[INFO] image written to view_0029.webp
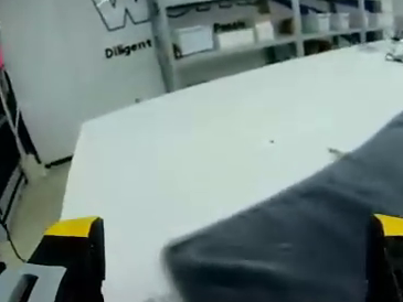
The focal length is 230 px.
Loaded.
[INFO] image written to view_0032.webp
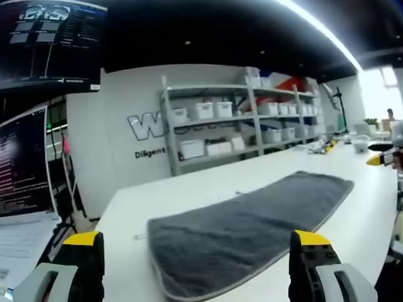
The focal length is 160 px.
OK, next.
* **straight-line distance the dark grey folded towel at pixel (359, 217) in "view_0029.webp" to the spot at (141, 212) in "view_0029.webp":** 0.341 metres
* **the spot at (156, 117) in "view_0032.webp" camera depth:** 2.753 metres
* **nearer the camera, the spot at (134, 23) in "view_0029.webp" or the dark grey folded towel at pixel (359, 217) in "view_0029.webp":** the dark grey folded towel at pixel (359, 217) in "view_0029.webp"
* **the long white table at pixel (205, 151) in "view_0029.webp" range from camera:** 0.516 metres
